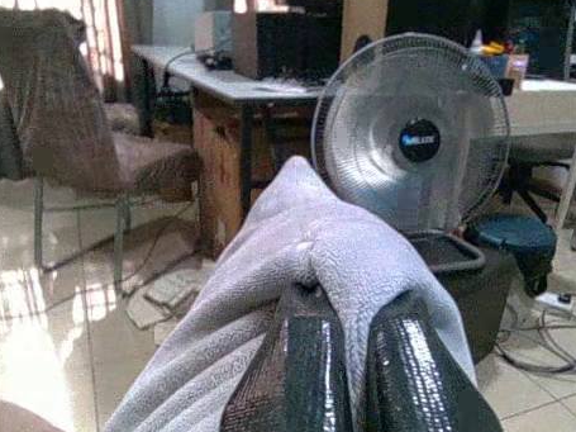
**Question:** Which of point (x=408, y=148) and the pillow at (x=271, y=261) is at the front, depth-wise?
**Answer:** the pillow at (x=271, y=261)

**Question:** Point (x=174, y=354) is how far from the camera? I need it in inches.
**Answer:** 4.8 in

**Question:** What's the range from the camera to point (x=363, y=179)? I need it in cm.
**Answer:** 106.6 cm

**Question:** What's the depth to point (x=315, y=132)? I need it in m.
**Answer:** 1.062 m

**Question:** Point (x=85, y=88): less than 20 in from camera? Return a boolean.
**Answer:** false

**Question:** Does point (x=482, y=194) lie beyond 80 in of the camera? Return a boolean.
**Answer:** false

